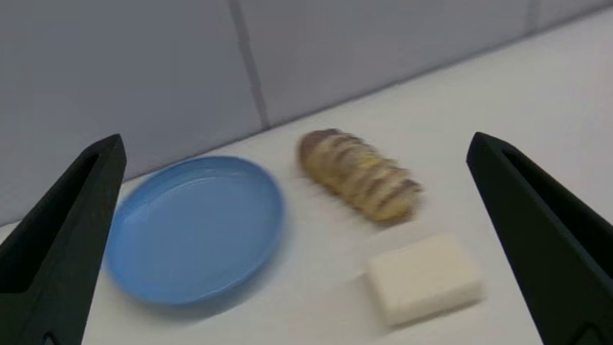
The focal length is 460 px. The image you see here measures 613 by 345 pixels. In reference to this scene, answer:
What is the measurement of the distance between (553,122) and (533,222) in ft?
1.69

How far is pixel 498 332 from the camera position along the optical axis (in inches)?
15.01

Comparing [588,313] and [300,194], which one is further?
[300,194]

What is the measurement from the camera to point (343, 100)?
0.64m

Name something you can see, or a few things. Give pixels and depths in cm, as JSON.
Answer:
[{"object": "loaf", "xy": [359, 175], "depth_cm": 47.6}]

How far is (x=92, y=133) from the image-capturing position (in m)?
0.53

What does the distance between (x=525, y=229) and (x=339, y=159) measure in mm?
398

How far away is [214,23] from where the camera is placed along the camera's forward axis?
1.671 ft

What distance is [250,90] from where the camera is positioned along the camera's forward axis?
0.58 meters

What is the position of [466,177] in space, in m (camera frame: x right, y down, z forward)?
(0.170, 0.006, 0.507)

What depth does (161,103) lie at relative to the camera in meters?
0.55

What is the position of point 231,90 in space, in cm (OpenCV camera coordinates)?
(-9.5, -10.3, 57.0)

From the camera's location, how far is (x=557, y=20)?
0.69m

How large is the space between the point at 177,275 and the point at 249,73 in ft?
0.84

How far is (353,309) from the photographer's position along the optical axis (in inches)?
16.25

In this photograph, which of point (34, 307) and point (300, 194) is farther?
point (300, 194)

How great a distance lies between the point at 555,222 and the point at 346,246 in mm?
379

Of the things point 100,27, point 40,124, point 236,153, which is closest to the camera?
point 100,27
